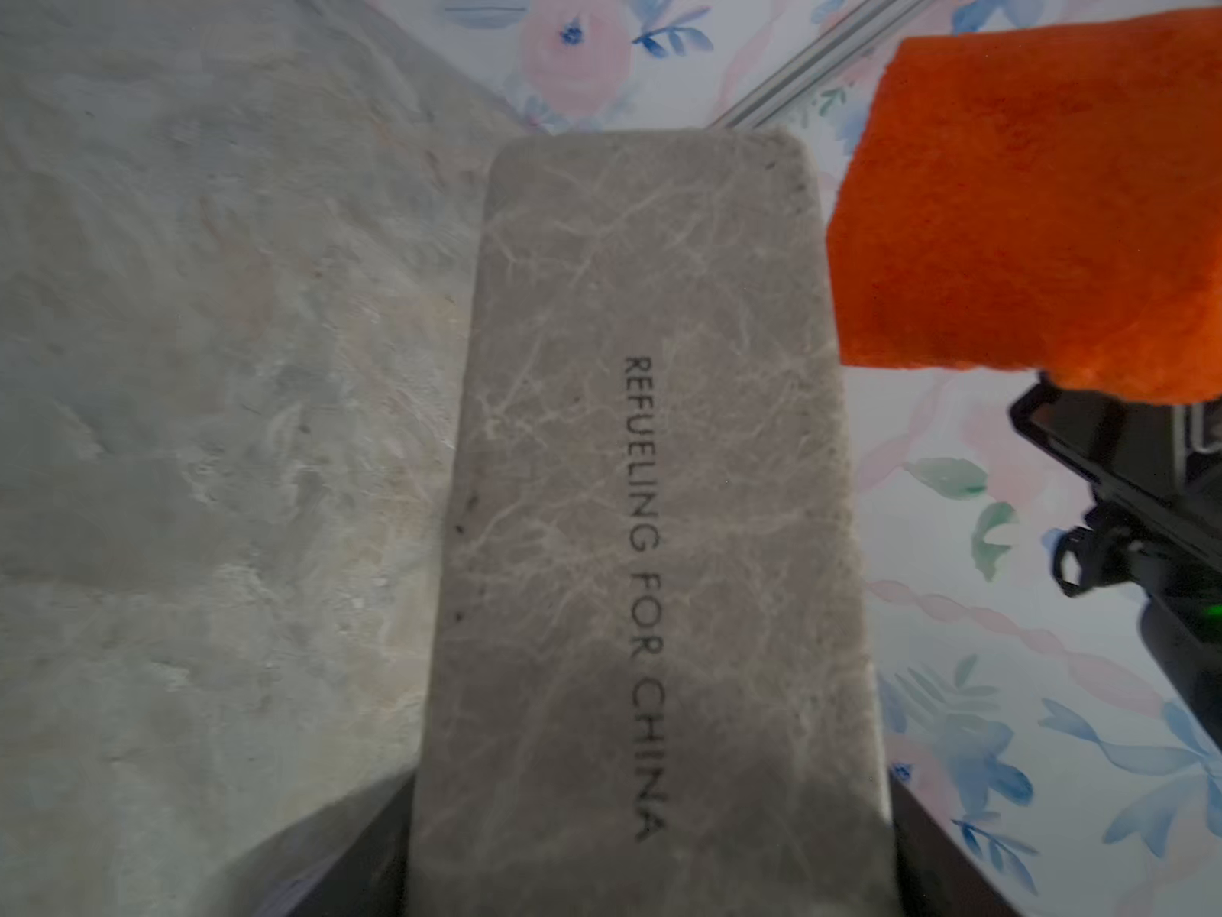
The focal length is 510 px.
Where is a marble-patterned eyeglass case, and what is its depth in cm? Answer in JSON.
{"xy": [651, 769], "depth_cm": 6.6}
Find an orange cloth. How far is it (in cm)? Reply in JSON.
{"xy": [1074, 166], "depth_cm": 16.0}
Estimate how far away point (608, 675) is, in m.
0.070
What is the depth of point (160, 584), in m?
0.203
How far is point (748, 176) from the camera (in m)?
0.100
